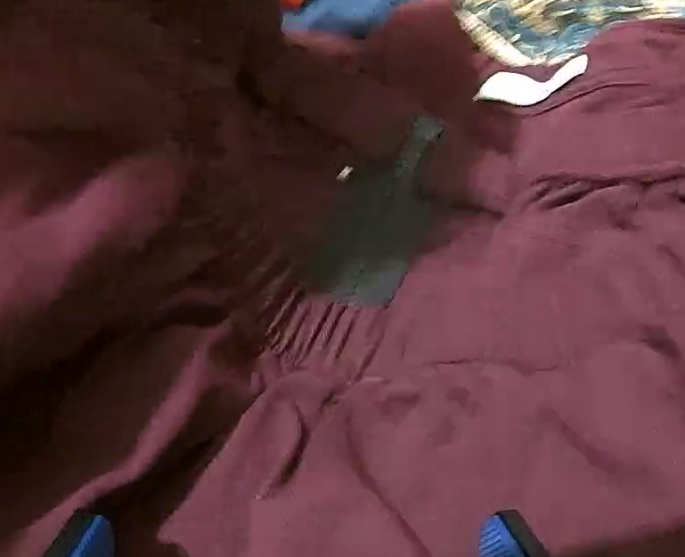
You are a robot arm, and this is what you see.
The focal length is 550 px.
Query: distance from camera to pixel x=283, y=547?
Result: Somewhere near 12.1 centimeters.
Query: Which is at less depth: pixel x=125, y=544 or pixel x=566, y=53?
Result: Pixel x=125, y=544 is in front.
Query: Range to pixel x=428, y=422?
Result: 14.4 centimeters.
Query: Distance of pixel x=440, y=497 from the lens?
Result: That's 12.8 centimeters.
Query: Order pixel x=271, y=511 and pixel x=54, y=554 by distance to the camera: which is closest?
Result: Going with pixel x=54, y=554.
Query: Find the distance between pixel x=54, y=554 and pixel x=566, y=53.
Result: It's about 29.0 centimeters.
